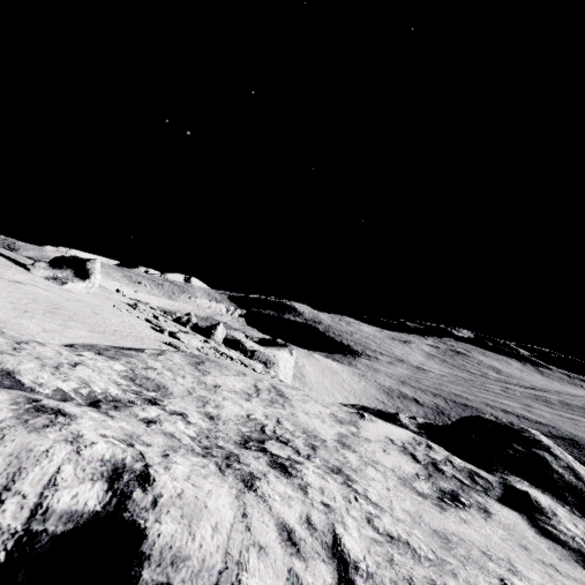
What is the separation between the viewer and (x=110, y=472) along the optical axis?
4.01 meters

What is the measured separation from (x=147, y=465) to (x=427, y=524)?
18.5 ft

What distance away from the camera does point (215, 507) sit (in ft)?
13.5

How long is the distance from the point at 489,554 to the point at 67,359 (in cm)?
903

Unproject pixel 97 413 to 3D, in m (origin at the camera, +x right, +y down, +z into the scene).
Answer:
(-2.79, 1.78, 5.37)

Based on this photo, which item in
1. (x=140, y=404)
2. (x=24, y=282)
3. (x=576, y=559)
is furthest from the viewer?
(x=24, y=282)

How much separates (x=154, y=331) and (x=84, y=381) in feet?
52.2

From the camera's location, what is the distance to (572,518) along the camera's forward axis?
31.3ft

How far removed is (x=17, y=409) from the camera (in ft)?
14.5

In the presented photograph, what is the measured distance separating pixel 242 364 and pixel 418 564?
83.9 ft

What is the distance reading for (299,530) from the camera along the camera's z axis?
476 centimetres

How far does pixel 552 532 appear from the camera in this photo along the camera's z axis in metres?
8.48

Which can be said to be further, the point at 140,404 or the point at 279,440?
the point at 279,440

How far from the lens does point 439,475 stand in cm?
967

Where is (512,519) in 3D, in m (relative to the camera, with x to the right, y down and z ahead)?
(5.44, 5.65, 8.65)

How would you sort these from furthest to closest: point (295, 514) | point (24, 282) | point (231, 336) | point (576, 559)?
point (231, 336)
point (24, 282)
point (576, 559)
point (295, 514)

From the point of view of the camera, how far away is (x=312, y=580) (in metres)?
4.16

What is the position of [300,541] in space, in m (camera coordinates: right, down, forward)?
(0.11, 3.20, 4.58)

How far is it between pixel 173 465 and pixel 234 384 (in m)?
6.78

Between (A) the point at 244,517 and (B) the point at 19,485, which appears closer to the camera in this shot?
(B) the point at 19,485

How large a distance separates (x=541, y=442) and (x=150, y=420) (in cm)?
1418

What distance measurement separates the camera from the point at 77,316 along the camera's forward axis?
1503cm
